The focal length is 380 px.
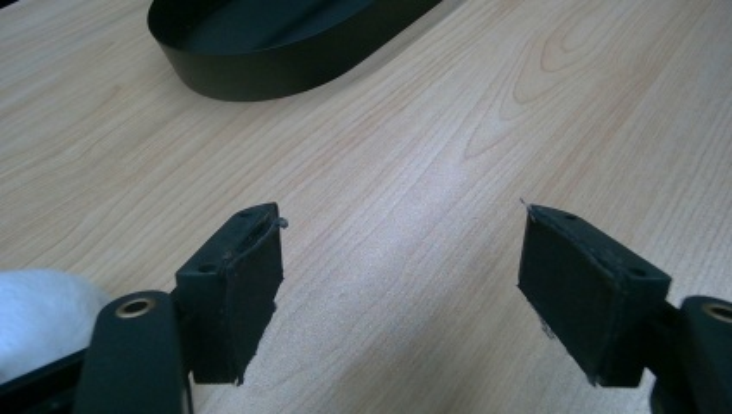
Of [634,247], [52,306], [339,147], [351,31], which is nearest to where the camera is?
[52,306]

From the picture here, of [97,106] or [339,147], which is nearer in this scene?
[339,147]

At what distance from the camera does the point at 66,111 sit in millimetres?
241

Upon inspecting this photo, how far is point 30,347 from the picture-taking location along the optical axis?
0.320 feet

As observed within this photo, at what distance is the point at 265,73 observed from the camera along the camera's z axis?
0.204 metres

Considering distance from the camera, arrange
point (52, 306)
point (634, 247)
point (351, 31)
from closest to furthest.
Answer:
point (52, 306) → point (634, 247) → point (351, 31)

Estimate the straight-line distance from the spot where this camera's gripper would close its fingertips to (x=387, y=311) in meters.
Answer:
0.039

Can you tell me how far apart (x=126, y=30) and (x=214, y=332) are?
1.052 ft

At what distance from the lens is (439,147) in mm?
179

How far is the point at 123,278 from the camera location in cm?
16.1

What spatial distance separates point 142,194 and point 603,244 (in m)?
0.197

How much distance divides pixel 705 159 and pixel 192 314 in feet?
0.652

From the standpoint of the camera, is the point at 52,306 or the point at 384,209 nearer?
the point at 52,306

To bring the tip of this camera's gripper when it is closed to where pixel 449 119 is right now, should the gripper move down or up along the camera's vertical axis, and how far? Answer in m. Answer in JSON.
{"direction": "up", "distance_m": 0.052}

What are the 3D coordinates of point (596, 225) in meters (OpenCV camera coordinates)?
(0.090, 0.007, 0.146)

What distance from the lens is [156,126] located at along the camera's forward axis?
21.8 centimetres

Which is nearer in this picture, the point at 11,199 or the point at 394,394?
the point at 394,394

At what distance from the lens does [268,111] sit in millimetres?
212

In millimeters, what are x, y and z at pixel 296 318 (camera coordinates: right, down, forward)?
(-26, 42, 140)

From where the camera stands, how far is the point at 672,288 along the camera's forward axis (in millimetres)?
128

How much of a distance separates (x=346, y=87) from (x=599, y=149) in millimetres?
133

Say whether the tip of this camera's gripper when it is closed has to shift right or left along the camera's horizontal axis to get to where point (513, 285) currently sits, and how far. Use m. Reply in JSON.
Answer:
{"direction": "right", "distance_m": 0.044}

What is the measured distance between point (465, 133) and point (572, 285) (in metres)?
0.117

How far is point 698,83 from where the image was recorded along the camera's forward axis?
181 mm

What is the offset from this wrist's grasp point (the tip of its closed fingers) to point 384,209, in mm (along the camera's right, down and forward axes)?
(-2, -7, 50)

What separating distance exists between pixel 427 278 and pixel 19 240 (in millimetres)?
196

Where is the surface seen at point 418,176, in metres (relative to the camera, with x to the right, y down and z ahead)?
(0.024, -0.014, 0.171)
